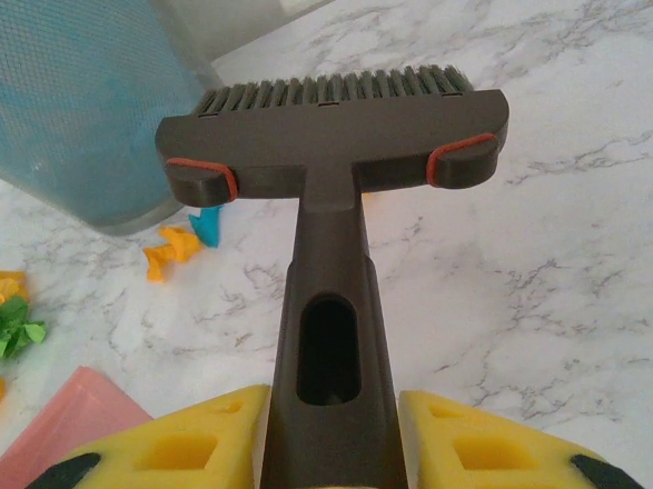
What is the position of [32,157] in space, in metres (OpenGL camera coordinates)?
(-0.229, 0.068, -0.342)

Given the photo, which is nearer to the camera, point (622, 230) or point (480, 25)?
point (622, 230)

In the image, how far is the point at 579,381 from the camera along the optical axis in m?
0.228

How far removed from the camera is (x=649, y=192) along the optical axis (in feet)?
0.860

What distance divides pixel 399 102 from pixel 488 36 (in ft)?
0.889

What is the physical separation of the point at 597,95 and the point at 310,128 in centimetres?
25.7

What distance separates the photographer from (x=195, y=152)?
0.165 metres

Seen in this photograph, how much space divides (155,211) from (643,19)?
44.3 centimetres

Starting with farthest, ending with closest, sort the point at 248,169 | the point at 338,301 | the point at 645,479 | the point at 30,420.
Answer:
the point at 30,420 > the point at 645,479 > the point at 248,169 > the point at 338,301

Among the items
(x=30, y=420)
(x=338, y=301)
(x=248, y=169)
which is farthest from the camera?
(x=30, y=420)

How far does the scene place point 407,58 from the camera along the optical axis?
41.3 centimetres

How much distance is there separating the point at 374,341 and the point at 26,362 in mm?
436

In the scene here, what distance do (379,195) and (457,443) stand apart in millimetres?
284

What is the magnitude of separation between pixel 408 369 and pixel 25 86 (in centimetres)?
31.5

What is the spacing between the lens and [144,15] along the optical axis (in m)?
0.341

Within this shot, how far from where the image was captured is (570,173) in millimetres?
289

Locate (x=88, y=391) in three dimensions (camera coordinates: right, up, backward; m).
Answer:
(-0.194, -0.120, -0.358)

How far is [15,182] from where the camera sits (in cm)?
38.0

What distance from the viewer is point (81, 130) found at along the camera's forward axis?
33.6 cm

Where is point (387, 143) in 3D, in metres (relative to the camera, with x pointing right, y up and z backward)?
(0.022, 0.036, -0.154)

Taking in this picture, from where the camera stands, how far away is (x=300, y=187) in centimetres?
15.4

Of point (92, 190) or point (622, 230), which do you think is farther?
point (92, 190)

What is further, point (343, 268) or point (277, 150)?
point (277, 150)
